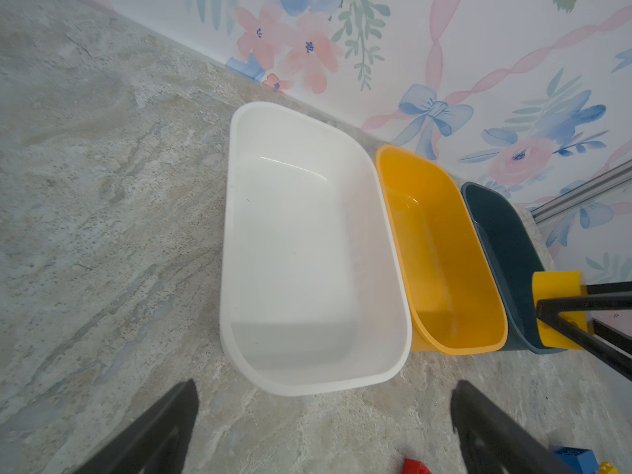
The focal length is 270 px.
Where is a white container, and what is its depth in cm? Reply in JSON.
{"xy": [315, 320], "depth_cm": 26.2}
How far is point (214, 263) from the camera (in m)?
0.239
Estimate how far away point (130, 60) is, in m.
0.282
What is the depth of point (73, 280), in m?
0.186
